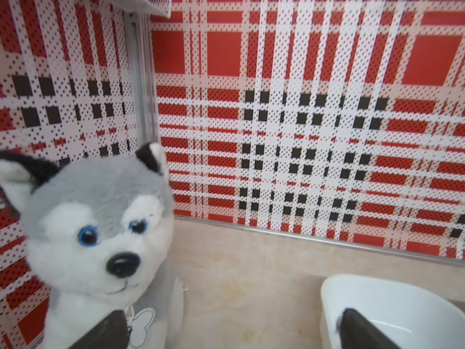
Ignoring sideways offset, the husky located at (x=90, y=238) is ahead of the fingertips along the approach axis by 6.9 centimetres.
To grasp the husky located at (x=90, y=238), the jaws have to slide left.
